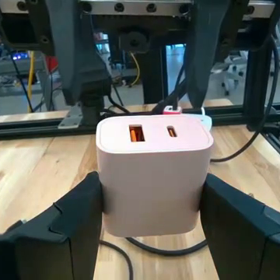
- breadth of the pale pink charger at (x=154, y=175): 4.0cm
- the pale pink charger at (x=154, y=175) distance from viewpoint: 9.2cm
